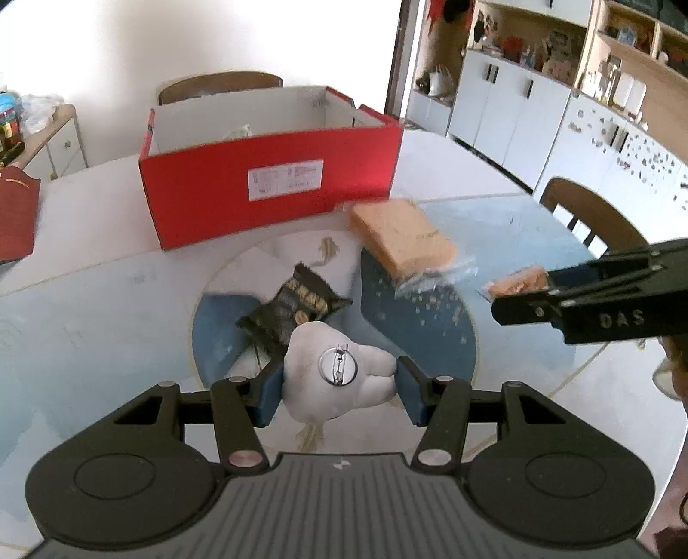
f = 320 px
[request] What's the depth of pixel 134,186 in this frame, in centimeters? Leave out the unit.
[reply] 39.0
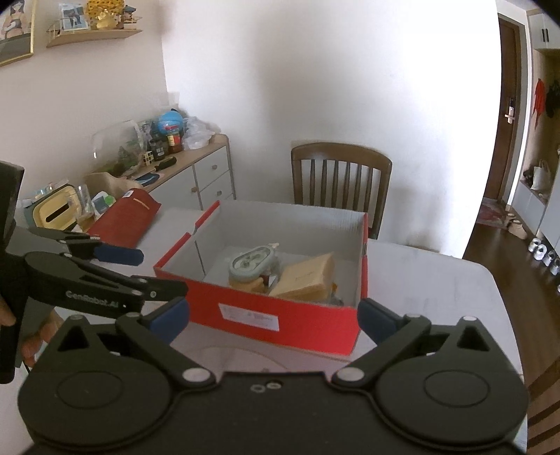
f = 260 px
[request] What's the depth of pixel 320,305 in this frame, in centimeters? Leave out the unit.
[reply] 26.1
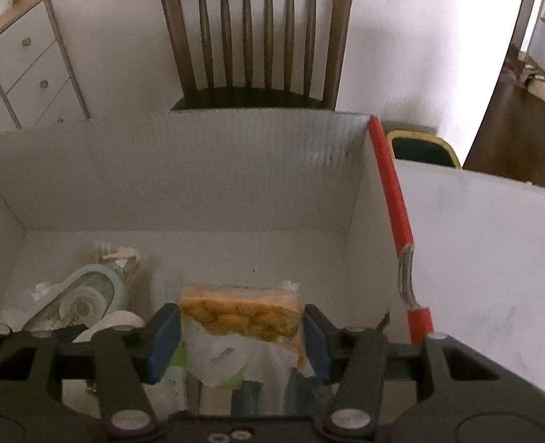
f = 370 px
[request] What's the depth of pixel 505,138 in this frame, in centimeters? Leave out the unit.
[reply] 158.2
